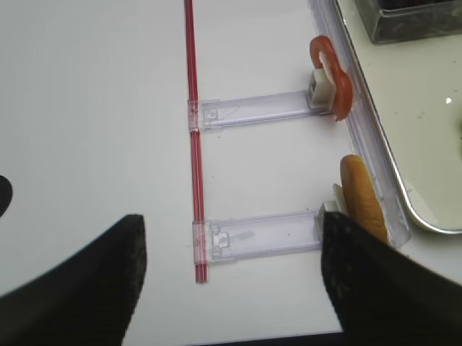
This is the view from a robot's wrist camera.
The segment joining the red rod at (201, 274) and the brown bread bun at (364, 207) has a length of 15 centimetres.
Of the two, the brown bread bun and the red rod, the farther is the red rod.
